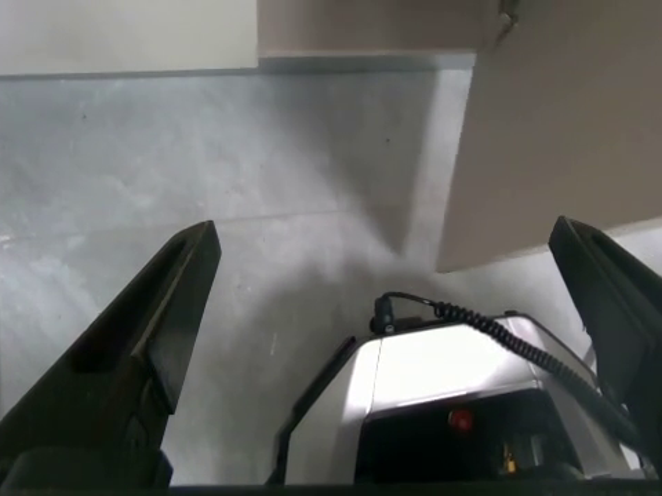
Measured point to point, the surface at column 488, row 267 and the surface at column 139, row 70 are 67.0 cm apart.
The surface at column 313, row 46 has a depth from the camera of 68.3 cm.
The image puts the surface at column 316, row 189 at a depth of 80.5 cm.
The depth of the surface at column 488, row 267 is 83.0 cm.
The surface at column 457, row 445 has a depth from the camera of 53.6 cm.
